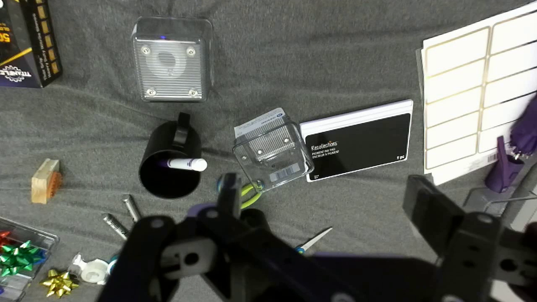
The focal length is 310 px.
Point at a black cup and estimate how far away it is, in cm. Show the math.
Pixel: (168, 141)
Edge pixels: (161, 198), (190, 115)
Apparent span = √((190 − 161)² + (198 − 115)²) = 88 px
True span ≈ 13.2 cm
Depth = focal length × true span ÷ apparent span = 310 × 13.2 ÷ 88 = 46.5 cm
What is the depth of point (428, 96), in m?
0.53
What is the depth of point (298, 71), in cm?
48.0
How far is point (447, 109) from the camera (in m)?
0.55
